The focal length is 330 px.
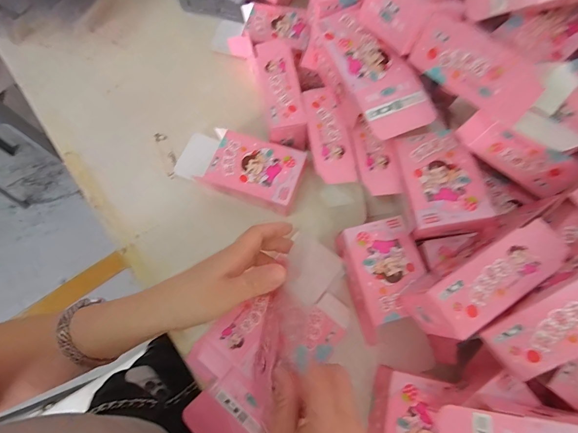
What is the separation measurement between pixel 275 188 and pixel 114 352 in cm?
22.7

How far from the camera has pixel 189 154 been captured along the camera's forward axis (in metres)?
0.445

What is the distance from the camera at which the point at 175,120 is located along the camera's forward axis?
470 mm

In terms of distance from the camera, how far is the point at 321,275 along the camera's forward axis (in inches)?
15.48

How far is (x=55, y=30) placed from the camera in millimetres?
499

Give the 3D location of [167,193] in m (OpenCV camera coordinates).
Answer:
(-0.158, -0.030, 0.434)

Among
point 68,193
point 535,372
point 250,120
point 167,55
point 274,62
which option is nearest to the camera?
point 535,372

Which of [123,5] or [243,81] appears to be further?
[123,5]

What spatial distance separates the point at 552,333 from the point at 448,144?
0.640 ft

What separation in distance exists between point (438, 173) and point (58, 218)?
4.341 ft

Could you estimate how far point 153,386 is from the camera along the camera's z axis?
1.550ft

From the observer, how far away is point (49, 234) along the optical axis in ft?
4.034

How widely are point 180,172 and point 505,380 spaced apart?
0.411 metres

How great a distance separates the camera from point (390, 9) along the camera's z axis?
32.6 centimetres

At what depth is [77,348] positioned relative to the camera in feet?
0.926

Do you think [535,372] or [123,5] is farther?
[123,5]

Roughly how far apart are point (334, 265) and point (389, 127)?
0.166 metres

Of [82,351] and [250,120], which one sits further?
[250,120]

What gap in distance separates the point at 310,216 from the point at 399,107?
162mm

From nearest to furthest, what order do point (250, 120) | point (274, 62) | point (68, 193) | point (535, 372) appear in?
1. point (535, 372)
2. point (274, 62)
3. point (250, 120)
4. point (68, 193)

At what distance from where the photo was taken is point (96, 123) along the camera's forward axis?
471 mm

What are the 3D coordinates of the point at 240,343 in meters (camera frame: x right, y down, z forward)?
(-0.054, 0.139, 0.369)

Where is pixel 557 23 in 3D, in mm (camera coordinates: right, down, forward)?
(277, -199, 341)
